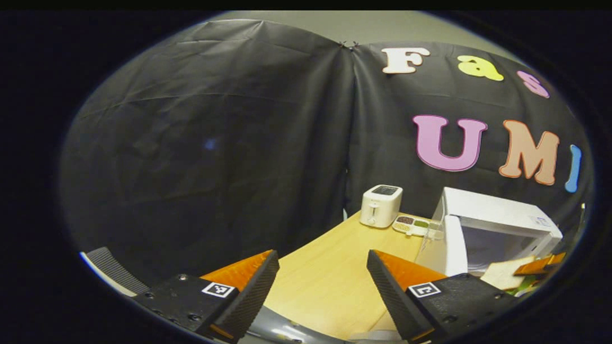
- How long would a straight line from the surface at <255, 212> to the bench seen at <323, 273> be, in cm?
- 34.7 centimeters.
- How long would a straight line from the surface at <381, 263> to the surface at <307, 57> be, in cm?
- 82.6 centimeters.
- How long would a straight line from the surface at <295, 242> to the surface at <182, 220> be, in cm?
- 50.6 centimeters.
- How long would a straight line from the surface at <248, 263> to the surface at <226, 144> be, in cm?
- 48.6 centimeters.
